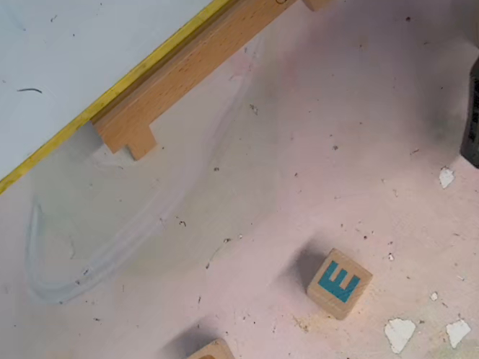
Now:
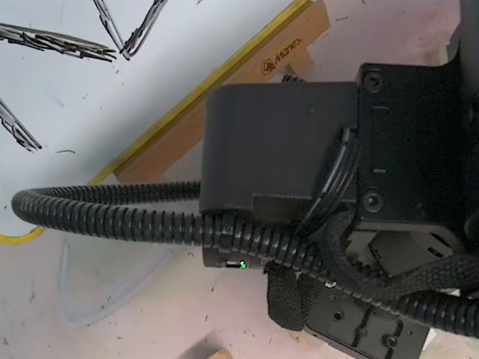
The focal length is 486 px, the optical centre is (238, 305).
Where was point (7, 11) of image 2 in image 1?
out of view
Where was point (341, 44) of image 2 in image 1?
out of view
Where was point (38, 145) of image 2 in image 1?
out of view
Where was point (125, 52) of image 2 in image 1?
out of view
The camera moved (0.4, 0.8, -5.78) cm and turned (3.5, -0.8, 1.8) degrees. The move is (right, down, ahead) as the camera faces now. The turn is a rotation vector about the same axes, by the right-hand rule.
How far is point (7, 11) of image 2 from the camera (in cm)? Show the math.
Same point in image 1: out of view, so can't triangulate
Depth ≈ 27.8 cm
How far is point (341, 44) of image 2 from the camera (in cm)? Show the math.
Same point in image 1: out of view, so can't triangulate
Depth ≈ 40.0 cm
